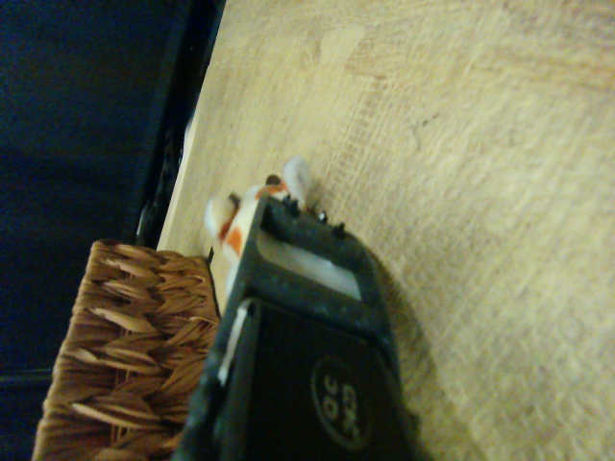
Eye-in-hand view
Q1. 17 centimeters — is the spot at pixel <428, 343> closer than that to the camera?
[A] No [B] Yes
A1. B

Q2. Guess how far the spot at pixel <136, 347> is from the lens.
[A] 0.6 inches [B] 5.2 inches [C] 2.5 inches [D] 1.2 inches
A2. B

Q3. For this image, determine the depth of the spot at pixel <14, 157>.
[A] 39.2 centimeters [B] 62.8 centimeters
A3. A

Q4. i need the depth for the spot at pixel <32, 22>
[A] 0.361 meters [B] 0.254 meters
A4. A

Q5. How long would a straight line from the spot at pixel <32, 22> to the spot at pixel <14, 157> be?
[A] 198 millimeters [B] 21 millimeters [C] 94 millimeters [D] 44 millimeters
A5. A

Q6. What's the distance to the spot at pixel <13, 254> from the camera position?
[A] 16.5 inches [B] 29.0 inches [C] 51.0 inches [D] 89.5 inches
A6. A

